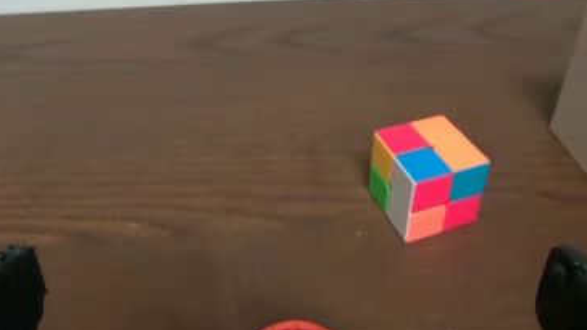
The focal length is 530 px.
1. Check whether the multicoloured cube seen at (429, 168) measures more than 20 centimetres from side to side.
No
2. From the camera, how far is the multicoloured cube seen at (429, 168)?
Close to 11.5 inches.
